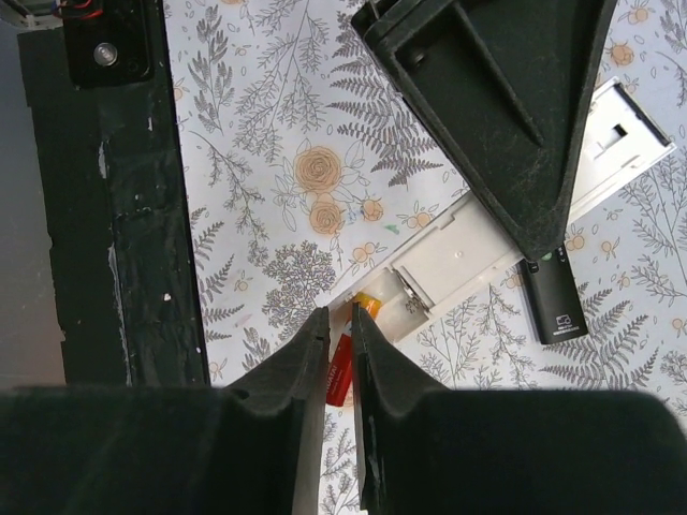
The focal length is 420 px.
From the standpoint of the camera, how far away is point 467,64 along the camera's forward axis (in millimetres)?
125

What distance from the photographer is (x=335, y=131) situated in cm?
35.7

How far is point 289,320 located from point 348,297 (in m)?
0.204

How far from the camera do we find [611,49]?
356 mm

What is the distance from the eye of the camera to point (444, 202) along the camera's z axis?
1.165 feet

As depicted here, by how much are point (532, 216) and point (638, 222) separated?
0.293 meters

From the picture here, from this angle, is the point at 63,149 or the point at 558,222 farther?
the point at 63,149

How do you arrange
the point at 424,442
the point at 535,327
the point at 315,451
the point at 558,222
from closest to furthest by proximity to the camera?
1. the point at 424,442
2. the point at 315,451
3. the point at 558,222
4. the point at 535,327

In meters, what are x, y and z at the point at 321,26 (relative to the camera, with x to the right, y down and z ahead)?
(-0.019, -0.202, 0.359)

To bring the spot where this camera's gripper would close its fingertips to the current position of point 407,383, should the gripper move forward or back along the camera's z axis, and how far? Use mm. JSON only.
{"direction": "back", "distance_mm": 68}

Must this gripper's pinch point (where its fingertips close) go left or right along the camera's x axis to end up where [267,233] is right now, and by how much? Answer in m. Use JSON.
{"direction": "left", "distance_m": 0.063}

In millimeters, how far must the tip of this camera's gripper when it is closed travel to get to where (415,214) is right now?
223

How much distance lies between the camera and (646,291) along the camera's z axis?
13.87 inches

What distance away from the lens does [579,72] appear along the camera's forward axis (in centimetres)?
11.9

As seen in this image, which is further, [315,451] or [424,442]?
[315,451]

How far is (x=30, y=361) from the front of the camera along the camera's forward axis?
0.357 meters

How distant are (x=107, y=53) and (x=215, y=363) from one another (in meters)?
0.279

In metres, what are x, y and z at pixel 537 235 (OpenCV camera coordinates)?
(0.061, -0.008, 0.132)

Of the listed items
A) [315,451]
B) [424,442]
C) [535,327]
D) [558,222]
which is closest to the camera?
[424,442]

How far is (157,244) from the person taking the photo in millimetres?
360

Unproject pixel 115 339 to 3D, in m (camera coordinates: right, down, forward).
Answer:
(-0.195, 0.066, 0.357)

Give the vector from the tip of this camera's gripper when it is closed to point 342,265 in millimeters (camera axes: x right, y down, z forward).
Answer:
(1, -16, 206)

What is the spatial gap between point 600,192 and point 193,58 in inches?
13.60

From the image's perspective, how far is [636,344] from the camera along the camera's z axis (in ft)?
1.154

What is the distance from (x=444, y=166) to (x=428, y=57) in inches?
9.42

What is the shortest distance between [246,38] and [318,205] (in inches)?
6.19

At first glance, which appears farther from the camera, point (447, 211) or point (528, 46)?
point (447, 211)
